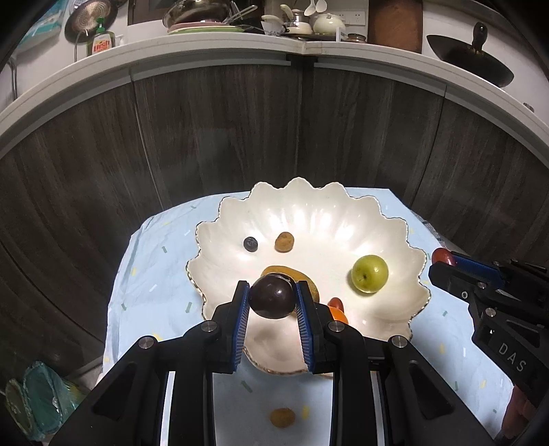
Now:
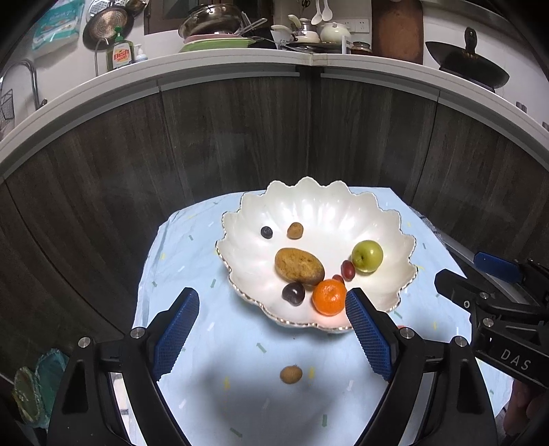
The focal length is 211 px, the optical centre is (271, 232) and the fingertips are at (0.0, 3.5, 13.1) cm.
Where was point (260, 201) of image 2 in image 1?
[242, 207]
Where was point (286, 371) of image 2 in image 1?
[275, 414]
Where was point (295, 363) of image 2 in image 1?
[286, 405]
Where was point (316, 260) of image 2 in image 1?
[309, 280]
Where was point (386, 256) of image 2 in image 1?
[391, 273]
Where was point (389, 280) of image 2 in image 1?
[396, 304]
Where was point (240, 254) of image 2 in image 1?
[218, 272]
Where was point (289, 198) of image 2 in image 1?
[277, 202]
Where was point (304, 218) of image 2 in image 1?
[295, 226]
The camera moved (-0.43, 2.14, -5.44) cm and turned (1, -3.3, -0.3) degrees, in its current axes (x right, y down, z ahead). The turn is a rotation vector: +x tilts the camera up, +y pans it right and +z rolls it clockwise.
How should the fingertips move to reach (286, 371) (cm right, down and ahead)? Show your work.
Match in image 1: (275, 414)
Lens distortion: too large to triangulate
Depth by eye ≈ 18.9 cm
Right of the camera ≈ 1.6 cm
Down from the camera ≈ 14.8 cm
From the fingertips = (right, down, depth) - fingertips = (1.6, 14.8, 18.9) - (0.0, 3.5, 13.1) = (1.6, 11.3, 5.8) cm
Would the fingertips close on that exact spot? no
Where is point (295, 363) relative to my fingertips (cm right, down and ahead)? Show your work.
Match in image 1: (286, 405)
Lens distortion: too large to triangulate
Depth by eye ≈ 20.8 cm
Right of the camera ≈ 2.8 cm
Down from the camera ≈ 15.2 cm
From the fingertips = (right, down, depth) - fingertips = (2.8, 15.2, 20.8) - (0.0, 3.5, 13.1) = (2.8, 11.7, 7.7) cm
Would the fingertips close on that exact spot? no
